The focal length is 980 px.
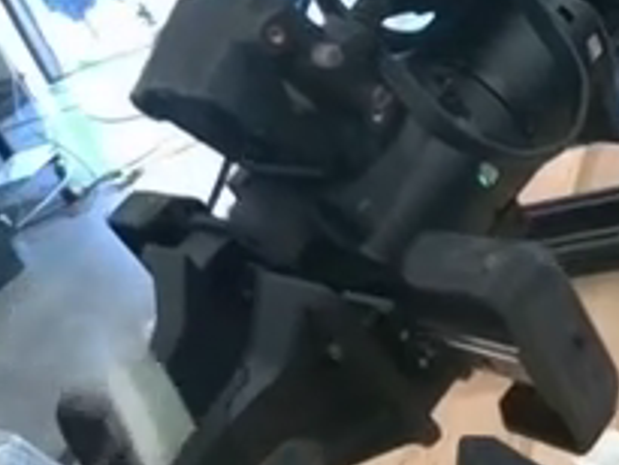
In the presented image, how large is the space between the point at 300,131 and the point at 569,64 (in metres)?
0.086

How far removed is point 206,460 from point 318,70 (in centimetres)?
9.8

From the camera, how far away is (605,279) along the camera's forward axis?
596 millimetres

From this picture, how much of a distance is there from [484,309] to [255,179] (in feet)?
0.297

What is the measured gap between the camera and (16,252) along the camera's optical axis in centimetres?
395.0

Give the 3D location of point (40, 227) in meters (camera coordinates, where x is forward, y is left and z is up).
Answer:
(4.126, 1.131, 0.015)

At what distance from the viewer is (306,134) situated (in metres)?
0.245

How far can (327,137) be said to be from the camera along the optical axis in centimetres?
24.7

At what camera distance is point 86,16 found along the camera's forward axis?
5.031 m

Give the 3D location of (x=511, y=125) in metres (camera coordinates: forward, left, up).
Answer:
(0.274, -0.056, 0.029)

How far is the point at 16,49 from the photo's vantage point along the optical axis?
4.943 metres

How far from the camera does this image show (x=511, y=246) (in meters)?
0.204

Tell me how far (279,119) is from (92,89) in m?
5.091

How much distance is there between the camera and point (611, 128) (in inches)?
12.73

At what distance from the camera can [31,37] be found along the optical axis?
503.1 centimetres

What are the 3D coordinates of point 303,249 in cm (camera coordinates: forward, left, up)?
(25.8, 0.2, -0.5)

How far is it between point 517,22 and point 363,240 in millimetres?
81

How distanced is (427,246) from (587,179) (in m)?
0.507
